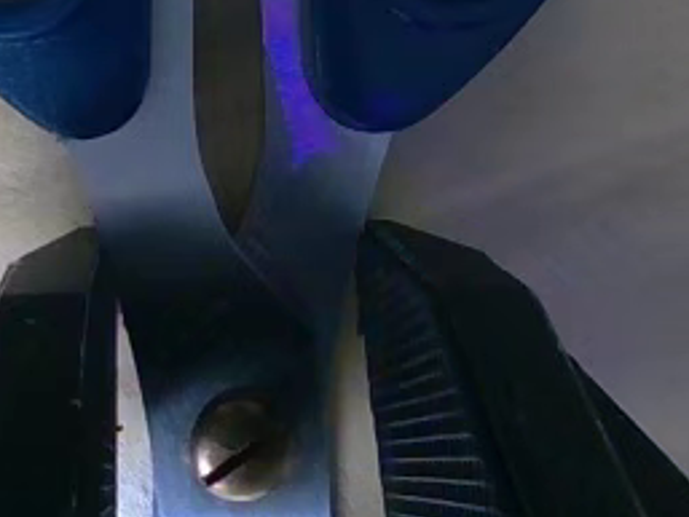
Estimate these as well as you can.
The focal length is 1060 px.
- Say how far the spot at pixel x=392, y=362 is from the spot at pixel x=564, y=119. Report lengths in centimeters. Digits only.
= 2.8
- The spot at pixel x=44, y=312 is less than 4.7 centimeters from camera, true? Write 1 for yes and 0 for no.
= 0
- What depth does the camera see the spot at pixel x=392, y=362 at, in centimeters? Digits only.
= 9.6
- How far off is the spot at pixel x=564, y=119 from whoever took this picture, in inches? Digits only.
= 4.0
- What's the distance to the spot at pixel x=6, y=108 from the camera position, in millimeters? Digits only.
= 95
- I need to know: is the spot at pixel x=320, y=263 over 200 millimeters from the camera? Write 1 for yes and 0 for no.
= 0
